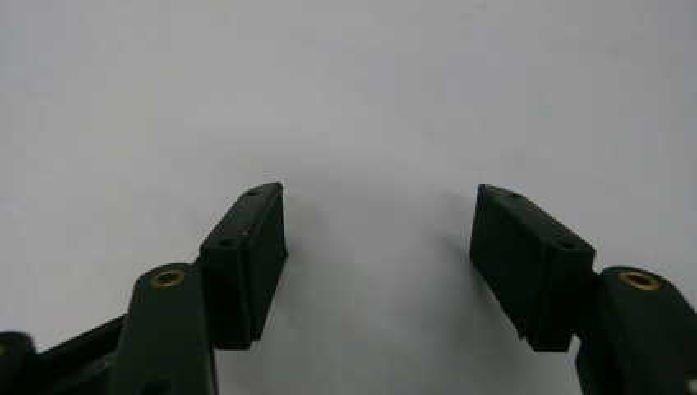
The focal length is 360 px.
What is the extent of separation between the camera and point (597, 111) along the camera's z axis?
0.453 ft

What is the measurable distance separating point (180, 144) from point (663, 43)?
0.21m

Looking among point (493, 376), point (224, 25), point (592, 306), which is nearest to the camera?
point (592, 306)

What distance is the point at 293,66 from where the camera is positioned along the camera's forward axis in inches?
5.52

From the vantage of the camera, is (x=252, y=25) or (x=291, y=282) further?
(x=252, y=25)

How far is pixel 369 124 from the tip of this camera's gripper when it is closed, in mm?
38

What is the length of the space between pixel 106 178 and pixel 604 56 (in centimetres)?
20.0

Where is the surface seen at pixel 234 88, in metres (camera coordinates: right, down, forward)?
(-0.042, -0.041, 0.133)

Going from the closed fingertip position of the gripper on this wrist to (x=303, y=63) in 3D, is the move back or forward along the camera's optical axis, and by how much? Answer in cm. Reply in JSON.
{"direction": "forward", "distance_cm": 2.9}

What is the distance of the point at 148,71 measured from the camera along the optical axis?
13.4 cm

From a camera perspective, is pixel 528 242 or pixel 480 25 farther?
pixel 480 25

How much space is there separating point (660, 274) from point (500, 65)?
0.305ft

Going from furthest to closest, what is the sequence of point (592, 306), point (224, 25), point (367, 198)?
1. point (224, 25)
2. point (367, 198)
3. point (592, 306)

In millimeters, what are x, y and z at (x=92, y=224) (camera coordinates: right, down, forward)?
(-75, 8, 105)

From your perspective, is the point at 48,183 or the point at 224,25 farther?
the point at 224,25

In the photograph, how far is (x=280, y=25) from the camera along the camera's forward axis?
0.496 feet

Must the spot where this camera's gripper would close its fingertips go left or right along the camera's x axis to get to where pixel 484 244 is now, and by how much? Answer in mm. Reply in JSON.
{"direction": "right", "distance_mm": 25}

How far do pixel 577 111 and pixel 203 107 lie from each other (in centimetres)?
14.2

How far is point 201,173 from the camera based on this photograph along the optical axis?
0.377 ft

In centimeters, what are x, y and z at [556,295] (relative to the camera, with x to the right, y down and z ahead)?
(3.9, 1.8, 6.7)

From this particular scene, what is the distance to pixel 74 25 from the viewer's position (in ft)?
0.47

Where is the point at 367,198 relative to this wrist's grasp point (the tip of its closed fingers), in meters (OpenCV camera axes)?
(-0.003, -0.008, 0.002)

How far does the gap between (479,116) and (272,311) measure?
0.10 m

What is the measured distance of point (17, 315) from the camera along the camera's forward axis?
92 mm

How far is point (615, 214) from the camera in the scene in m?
0.12

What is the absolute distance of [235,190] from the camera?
4.44 inches

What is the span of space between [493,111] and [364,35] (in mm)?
63
